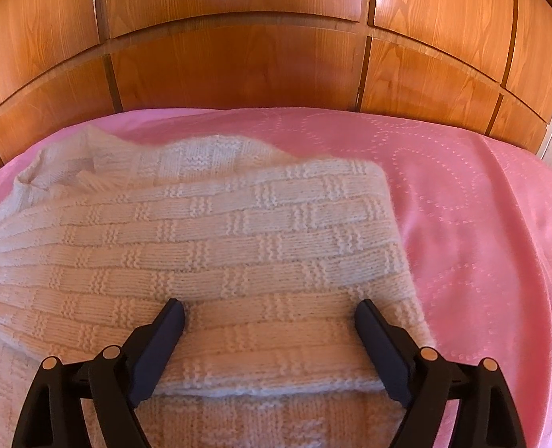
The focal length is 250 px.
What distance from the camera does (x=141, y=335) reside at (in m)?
0.076

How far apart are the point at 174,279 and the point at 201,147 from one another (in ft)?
0.302

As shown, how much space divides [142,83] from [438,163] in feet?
1.323

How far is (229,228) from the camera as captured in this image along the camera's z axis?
13.2 cm

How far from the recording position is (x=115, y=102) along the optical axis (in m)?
0.294

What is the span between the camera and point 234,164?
0.157 m

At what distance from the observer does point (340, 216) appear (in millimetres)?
133

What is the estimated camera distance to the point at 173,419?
0.074 meters

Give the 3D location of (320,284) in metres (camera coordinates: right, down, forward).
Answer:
(0.022, 0.029, 0.115)

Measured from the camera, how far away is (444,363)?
0.060 meters

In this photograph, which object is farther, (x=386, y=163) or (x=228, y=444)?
(x=386, y=163)

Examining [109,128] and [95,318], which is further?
[109,128]

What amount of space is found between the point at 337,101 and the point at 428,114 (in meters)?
0.196

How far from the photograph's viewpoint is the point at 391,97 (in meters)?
0.352

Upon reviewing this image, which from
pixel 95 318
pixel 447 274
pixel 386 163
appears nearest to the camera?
pixel 95 318

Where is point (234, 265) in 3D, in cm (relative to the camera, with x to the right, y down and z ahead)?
(-2.1, 2.1, 12.1)

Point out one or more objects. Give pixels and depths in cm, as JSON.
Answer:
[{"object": "cream knit sweater", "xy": [205, 229], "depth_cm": 13.3}, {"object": "pink bedspread", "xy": [468, 212], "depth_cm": 17.3}]

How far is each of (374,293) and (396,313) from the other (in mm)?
16
